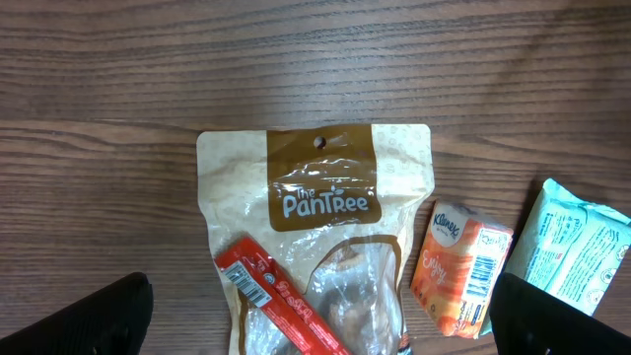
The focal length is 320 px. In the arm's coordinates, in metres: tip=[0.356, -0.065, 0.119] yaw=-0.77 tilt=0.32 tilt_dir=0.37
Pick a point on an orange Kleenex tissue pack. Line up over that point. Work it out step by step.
Orange Kleenex tissue pack: at (467, 240)
Spot straight below the gripper: (292, 205)
Error right in the image ≈ 0.103 m
Error up in the image ≈ -0.019 m
Image right, in the arm's axes = (cos(yaw), sin(yaw)) = (cos(-0.77), sin(-0.77)) = (0.718, -0.696)
Image up, in the arm's axes = (-sin(yaw), cos(yaw)) = (0.696, 0.718)
Move = error right × image right + error up × image up = 0.103 × (0.718, -0.696) + (-0.019) × (0.696, 0.718) = (0.061, -0.085) m
New position = tip + move = (0.356, -0.065) + (0.061, -0.085) = (0.417, -0.150) m
Distance to move = √(0.061² + (-0.085)²) = 0.105 m
Lined up to begin with (within 0.02 m)? 0.105 ≥ 0.02, so no
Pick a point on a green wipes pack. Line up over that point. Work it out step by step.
Green wipes pack: at (575, 240)
Spot straight below the gripper: (292, 205)
Error right in the image ≈ 0.203 m
Error up in the image ≈ -0.031 m
Image right, in the arm's axes = (cos(yaw), sin(yaw)) = (cos(-0.77), sin(-0.77)) = (0.718, -0.696)
Image up, in the arm's axes = (-sin(yaw), cos(yaw)) = (0.696, 0.718)
Move = error right × image right + error up × image up = 0.203 × (0.718, -0.696) + (-0.031) × (0.696, 0.718) = (0.124, -0.164) m
New position = tip + move = (0.356, -0.065) + (0.124, -0.164) = (0.480, -0.229) m
Distance to move = √(0.124² + (-0.164)²) = 0.206 m
Lined up to begin with (within 0.02 m)? 0.206 ≥ 0.02, so no
